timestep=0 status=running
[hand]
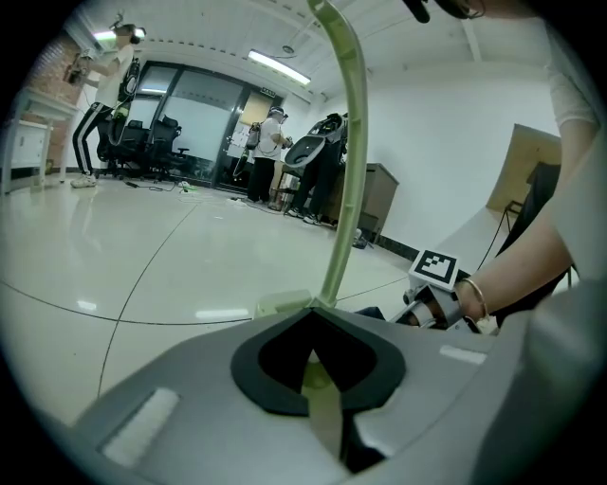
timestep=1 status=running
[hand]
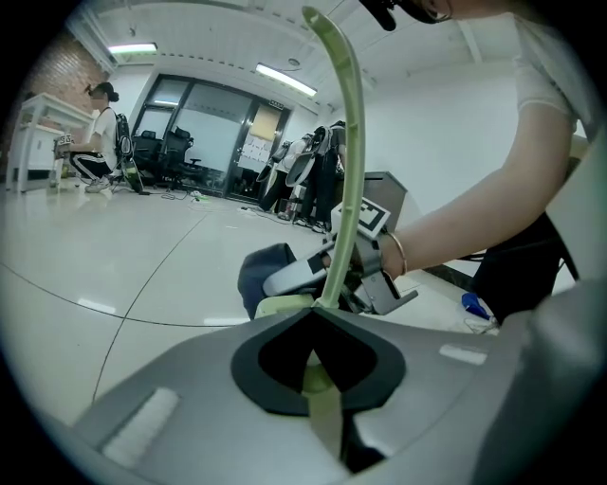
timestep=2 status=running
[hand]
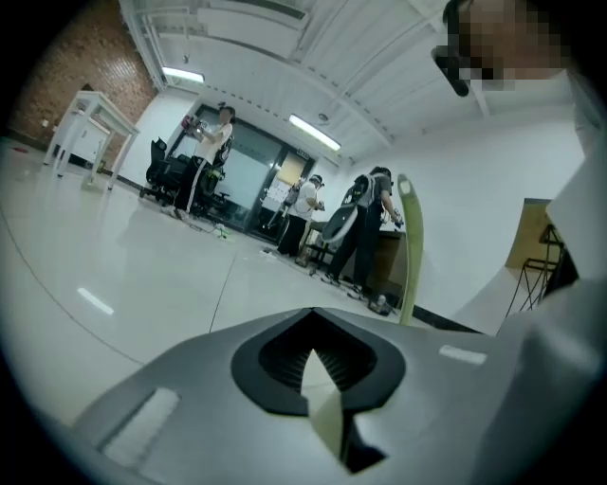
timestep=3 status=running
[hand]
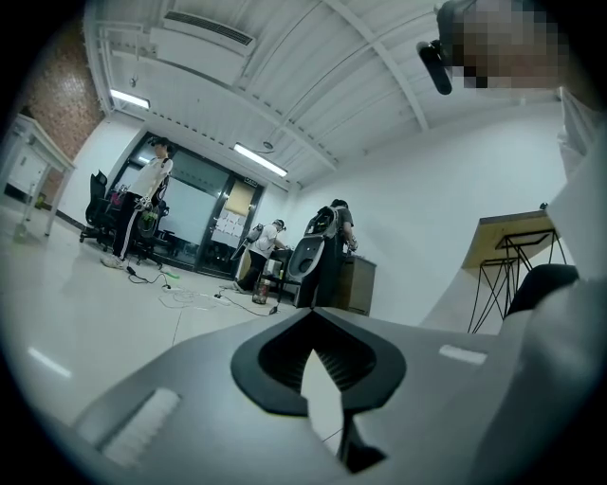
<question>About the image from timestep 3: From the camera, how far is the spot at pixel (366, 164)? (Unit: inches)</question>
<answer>86.6 in</answer>
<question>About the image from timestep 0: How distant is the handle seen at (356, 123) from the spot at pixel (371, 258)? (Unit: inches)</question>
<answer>33.9 in</answer>
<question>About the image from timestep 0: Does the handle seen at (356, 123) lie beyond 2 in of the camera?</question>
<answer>yep</answer>
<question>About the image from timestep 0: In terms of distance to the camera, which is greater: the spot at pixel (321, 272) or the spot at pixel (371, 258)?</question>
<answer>the spot at pixel (371, 258)</answer>
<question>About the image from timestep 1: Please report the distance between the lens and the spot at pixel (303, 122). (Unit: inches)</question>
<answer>112.6 in</answer>
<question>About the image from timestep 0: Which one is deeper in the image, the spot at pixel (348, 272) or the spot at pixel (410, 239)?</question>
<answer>the spot at pixel (410, 239)</answer>
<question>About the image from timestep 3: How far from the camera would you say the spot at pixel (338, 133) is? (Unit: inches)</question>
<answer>86.0 in</answer>
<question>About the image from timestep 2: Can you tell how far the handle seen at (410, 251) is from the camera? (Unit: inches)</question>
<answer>6.6 in</answer>
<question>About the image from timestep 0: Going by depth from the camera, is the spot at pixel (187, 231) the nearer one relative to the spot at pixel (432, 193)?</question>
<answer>yep</answer>
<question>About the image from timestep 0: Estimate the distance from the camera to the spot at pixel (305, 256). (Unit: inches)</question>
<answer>22.3 in</answer>
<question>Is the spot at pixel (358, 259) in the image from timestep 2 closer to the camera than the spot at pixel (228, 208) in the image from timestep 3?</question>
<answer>yep</answer>
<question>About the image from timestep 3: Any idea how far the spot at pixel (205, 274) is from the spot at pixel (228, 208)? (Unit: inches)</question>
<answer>62.1 in</answer>
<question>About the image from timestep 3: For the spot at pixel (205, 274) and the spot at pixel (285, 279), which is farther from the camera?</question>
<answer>the spot at pixel (205, 274)</answer>
